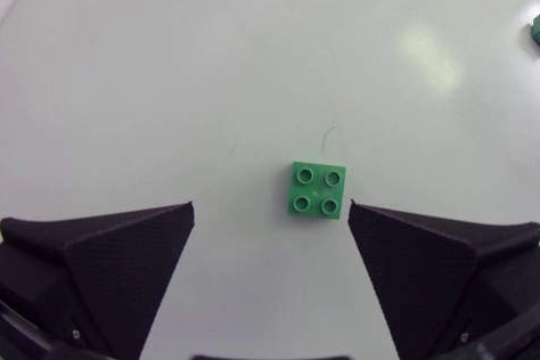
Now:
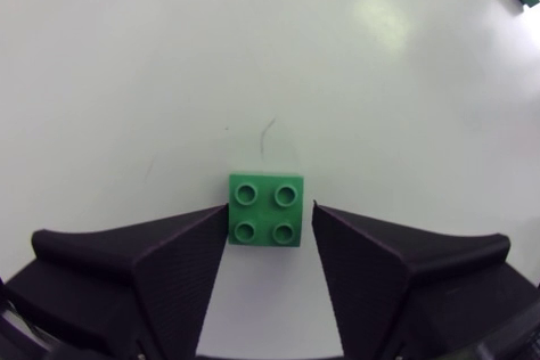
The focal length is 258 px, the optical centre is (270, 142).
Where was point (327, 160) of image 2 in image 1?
[370, 162]
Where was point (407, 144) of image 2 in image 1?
[433, 159]
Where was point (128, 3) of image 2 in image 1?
[220, 13]
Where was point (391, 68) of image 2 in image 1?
[427, 98]
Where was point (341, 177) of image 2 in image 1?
[379, 177]
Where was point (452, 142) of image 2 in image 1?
[470, 163]
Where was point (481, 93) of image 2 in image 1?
[499, 126]
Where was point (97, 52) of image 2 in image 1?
[189, 49]
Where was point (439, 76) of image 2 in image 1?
[464, 108]
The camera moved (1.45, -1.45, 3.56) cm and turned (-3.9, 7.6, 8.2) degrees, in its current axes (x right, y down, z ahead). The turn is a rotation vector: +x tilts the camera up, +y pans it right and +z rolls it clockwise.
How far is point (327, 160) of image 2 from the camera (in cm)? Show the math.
Same point in image 1: (370, 162)
Lens distortion: too large to triangulate
Depth by eye ≈ 12.6 cm
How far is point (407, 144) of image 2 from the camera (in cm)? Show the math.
Same point in image 1: (433, 159)
Lens distortion: too large to triangulate
Depth by eye ≈ 12.6 cm
